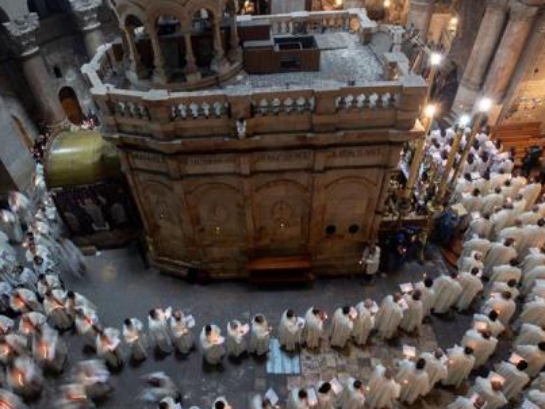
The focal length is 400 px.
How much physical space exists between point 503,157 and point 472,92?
4489mm

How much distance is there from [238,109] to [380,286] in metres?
7.23

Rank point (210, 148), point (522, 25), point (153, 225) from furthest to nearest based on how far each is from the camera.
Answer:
point (522, 25)
point (153, 225)
point (210, 148)

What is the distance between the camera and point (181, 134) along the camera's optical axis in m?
9.71

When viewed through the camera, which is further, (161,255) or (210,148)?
(161,255)

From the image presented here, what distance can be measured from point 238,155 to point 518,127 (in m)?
14.5

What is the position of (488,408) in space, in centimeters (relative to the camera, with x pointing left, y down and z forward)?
(-475, 450, 931)

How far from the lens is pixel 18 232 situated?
14.0m

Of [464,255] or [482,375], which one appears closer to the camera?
[482,375]

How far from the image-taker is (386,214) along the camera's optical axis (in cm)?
1292

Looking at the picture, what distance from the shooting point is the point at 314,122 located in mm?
9695

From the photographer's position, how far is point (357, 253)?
1269 centimetres

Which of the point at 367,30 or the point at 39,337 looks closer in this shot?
the point at 39,337

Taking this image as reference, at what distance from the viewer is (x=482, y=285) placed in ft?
37.7

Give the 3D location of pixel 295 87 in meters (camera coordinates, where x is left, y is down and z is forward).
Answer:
(-0.54, -2.93, 9.90)

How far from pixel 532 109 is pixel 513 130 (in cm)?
110

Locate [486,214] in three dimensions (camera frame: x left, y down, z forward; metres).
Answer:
(-6.87, 0.31, 13.46)

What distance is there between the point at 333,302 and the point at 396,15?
22969 millimetres

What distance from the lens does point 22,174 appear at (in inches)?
615

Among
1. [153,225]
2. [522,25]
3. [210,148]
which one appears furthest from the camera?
[522,25]

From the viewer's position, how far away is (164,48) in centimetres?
1148

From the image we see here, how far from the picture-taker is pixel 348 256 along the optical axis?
12767 millimetres

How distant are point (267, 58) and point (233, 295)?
7.26 m
